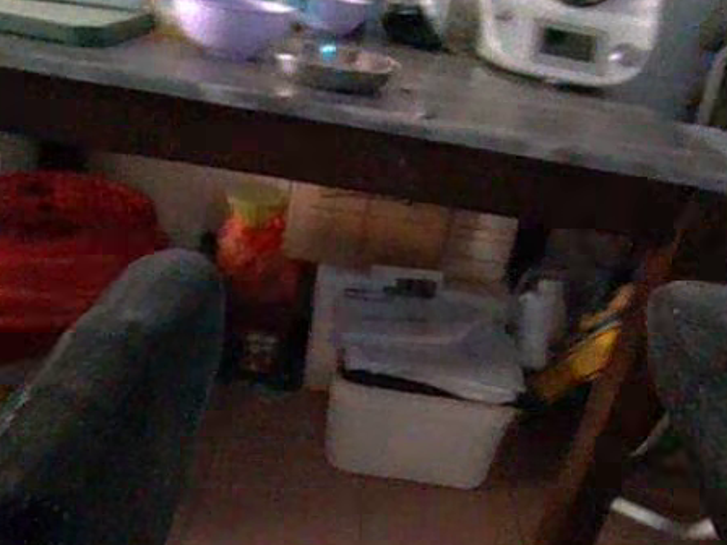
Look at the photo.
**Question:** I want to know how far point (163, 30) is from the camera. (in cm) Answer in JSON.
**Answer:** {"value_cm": 84.4}

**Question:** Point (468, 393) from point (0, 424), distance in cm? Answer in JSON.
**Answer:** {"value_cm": 104.5}

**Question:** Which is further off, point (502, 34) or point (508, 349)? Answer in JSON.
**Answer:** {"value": "point (508, 349)"}

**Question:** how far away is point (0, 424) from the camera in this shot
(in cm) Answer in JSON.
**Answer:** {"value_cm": 6.5}

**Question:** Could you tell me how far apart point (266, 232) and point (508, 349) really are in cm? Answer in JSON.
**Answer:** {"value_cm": 49.3}

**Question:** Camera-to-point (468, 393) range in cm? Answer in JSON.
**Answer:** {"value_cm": 107.3}

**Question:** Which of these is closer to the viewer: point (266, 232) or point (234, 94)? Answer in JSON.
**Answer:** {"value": "point (234, 94)"}

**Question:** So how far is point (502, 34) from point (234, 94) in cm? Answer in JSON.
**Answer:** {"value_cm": 51.2}

